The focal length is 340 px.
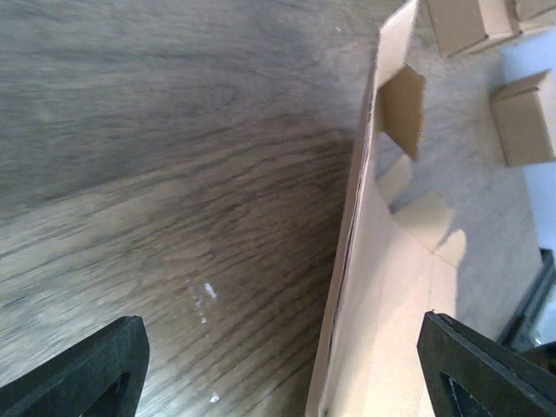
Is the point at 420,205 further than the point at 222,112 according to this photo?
Yes

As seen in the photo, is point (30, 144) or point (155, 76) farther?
point (155, 76)

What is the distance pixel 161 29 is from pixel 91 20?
3.8cm

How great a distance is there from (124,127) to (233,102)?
7.4 cm

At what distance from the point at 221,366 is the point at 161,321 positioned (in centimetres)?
5.0

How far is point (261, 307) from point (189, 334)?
51mm

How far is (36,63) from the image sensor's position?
6.29 inches

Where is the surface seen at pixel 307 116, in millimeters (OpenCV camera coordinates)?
(21, -75, 270)

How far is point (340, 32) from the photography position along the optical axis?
0.304m

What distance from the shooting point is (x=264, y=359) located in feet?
0.744

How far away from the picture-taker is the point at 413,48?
383 millimetres

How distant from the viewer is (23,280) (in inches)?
5.92

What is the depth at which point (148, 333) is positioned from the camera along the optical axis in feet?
0.596

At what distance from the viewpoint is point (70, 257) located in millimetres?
162

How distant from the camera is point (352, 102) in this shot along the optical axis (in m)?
0.306

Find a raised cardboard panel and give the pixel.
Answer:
[352, 261]

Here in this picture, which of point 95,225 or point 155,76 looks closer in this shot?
point 95,225

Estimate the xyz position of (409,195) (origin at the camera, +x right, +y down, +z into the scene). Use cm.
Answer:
(13.3, -1.7, 35.4)
